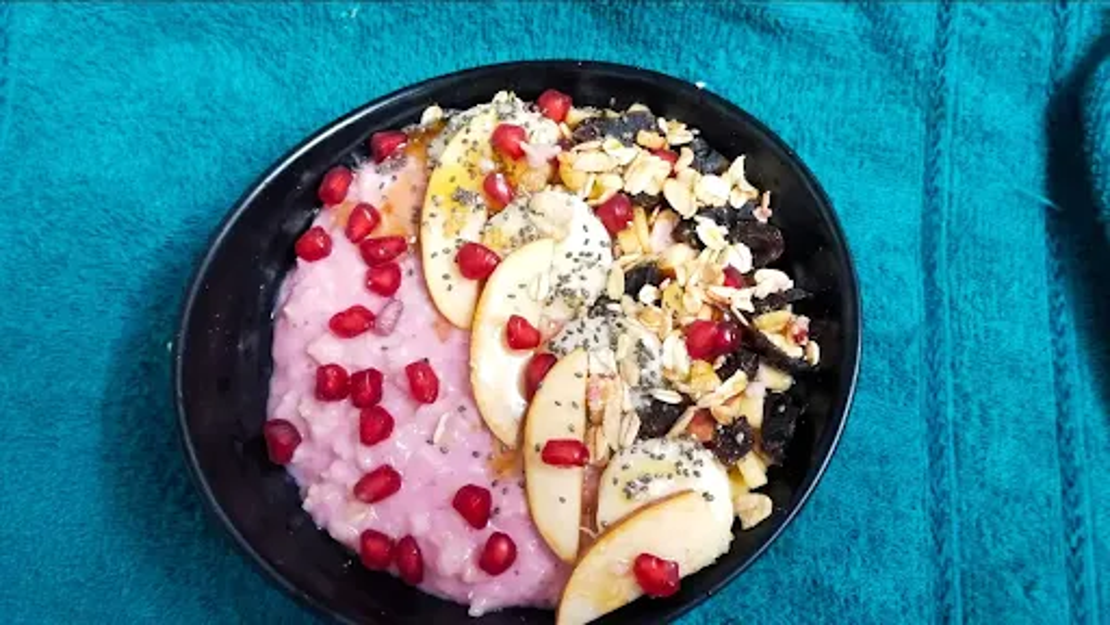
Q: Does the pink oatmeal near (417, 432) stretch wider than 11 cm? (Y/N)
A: N.
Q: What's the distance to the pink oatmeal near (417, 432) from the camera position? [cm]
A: 44.9 cm from the camera.
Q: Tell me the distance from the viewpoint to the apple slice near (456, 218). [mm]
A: Estimated at 463 mm.
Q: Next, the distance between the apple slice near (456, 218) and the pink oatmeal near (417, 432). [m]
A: About 0.057 m.
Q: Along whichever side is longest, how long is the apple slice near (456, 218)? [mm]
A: Best guess, 52 mm.
